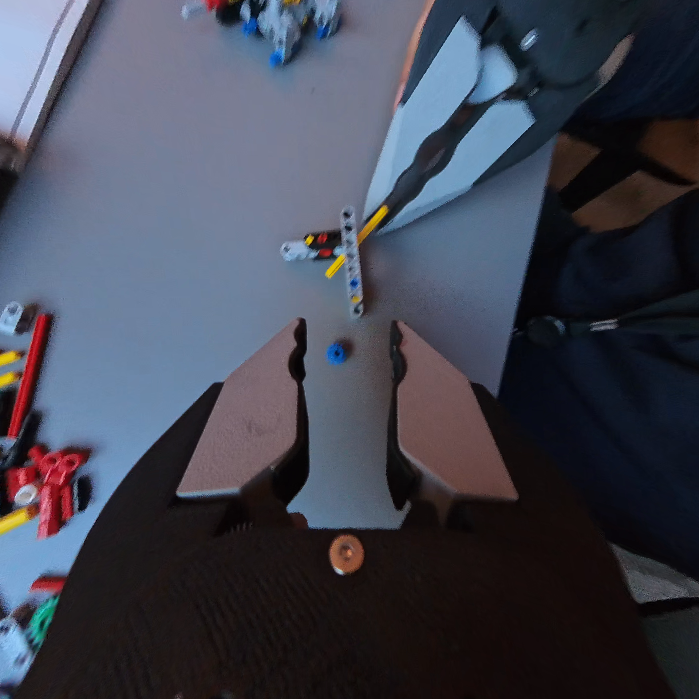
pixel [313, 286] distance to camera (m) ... 0.20
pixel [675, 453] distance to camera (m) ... 0.20
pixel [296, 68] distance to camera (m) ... 0.21
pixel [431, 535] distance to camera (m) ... 0.05
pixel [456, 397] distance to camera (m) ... 0.09
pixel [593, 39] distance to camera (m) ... 0.14
